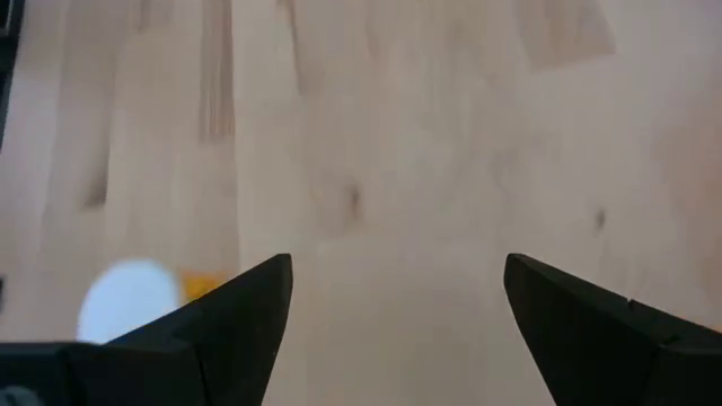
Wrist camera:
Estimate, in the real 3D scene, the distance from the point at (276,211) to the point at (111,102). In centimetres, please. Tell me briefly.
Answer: Close to 15.9 centimeters.
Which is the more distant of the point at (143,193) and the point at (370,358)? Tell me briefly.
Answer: Looks like the point at (143,193).
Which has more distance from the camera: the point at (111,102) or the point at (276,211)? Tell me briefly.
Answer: The point at (111,102) is the farther one.
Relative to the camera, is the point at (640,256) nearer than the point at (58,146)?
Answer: Yes.
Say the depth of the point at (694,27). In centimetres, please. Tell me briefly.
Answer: I'd say 20.8 centimeters.
